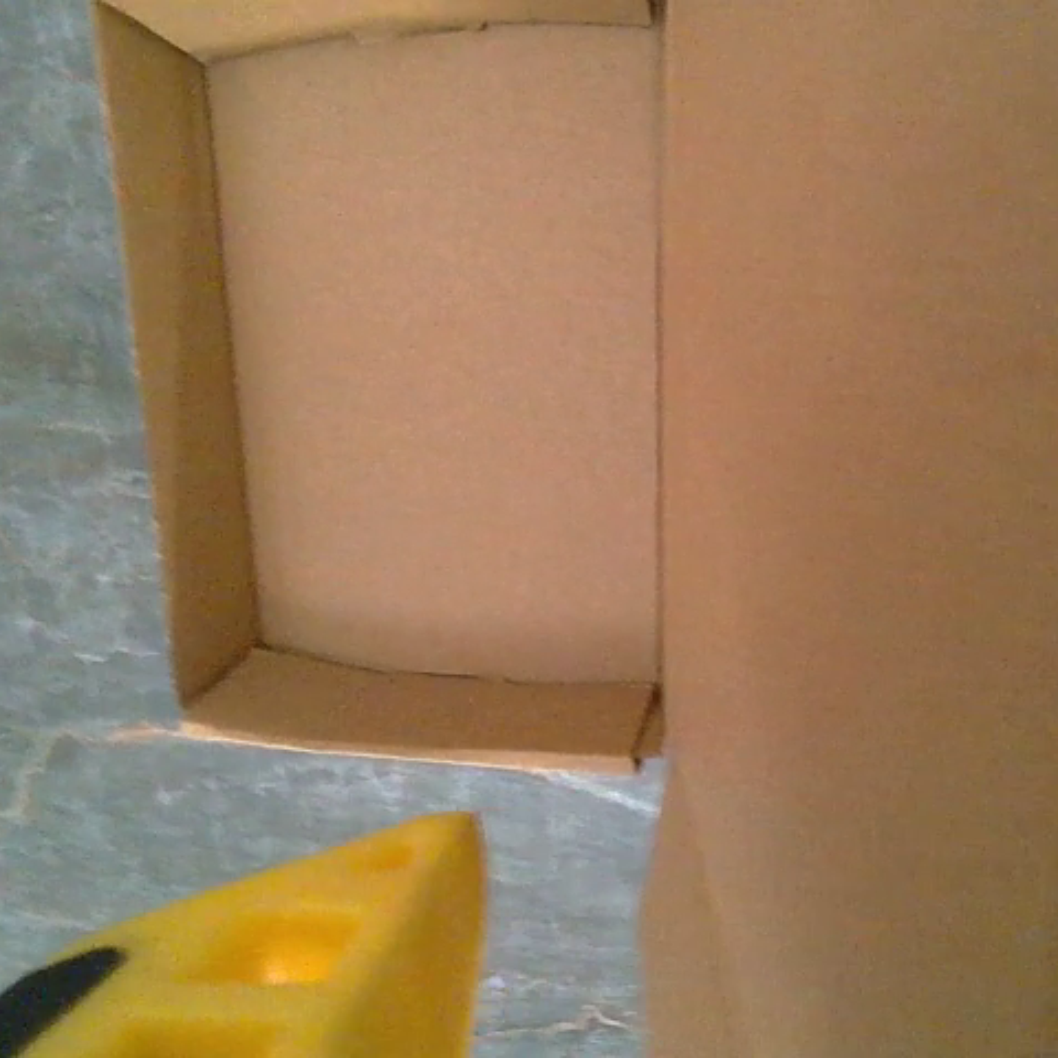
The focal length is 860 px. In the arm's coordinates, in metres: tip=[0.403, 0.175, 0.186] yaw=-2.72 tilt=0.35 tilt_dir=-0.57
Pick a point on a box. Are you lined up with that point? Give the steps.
Box: pixel (422, 375)
Going straight down, the gripper lands at: (767, 553)
Offset right in the image ≈ -0.105 m
Offset up in the image ≈ 0.052 m
Image right, in the arm's axes = (cos(yaw), sin(yaw)) = (cos(-2.72), sin(-2.72)) = (-0.912, -0.409)
Image up, in the arm's axes = (-sin(yaw), cos(yaw)) = (0.409, -0.912)
Move = offset right × image right + offset up × image up = -0.105 × (-0.912, -0.409) + 0.052 × (0.409, -0.912) = (0.117, -0.004) m
New position = tip + move = (0.403, 0.175) + (0.117, -0.004) = (0.520, 0.171) m
Length of the move = √(0.117² + (-0.004)²) = 0.117 m
Lined up (within 0.02 m)? 0.117 ≥ 0.02, so no
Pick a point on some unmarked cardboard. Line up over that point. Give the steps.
Unmarked cardboard: pixel (389, 232)
Going straight down, the gripper lands at: (767, 553)
Offset right in the image ≈ -0.114 m
Offset up in the image ≈ 0.094 m
Image right, in the arm's axes = (cos(yaw), sin(yaw)) = (cos(-2.72), sin(-2.72)) = (-0.912, -0.409)
Image up, in the arm's axes = (-sin(yaw), cos(yaw)) = (0.409, -0.912)
Move = offset right × image right + offset up × image up = -0.114 × (-0.912, -0.409) + 0.094 × (0.409, -0.912) = (0.142, -0.039) m
New position = tip + move = (0.403, 0.175) + (0.142, -0.039) = (0.545, 0.136) m
Length of the move = √(0.142² + (-0.039)²) = 0.147 m
Lined up before moving (within 0.02 m)? 0.147 ≥ 0.02, so no
